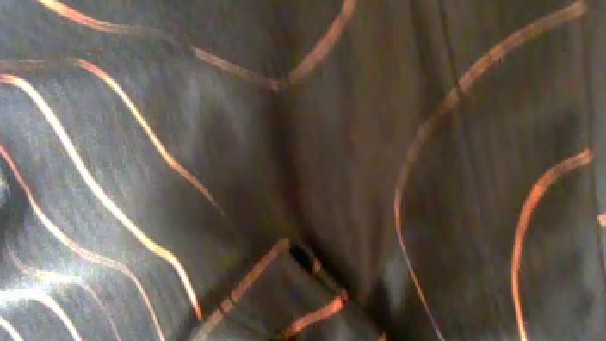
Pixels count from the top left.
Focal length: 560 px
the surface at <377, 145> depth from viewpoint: 8.5 centimeters
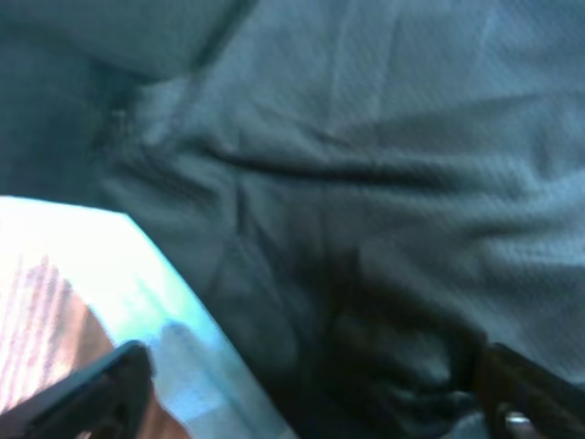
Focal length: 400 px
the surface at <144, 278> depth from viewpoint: 11.3 centimeters
